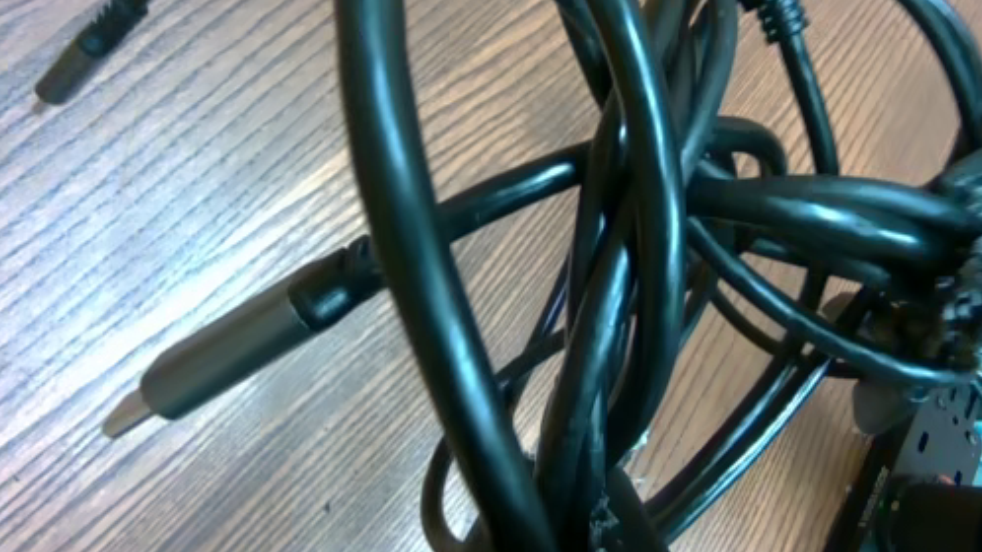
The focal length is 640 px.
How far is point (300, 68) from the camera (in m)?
0.309
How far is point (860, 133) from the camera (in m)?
0.503
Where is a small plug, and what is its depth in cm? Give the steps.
Position in the image: (105, 32)
Opposite edges: (44, 101), (133, 1)
Size in pixels = sqrt((133 - 44)**2 + (101 - 1)**2) = 134 px
Real size ~ 5.8 cm
Depth = focal length * real size / size in pixels = 640 * 5.8 / 134 = 27.7 cm
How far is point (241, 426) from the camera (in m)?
0.267
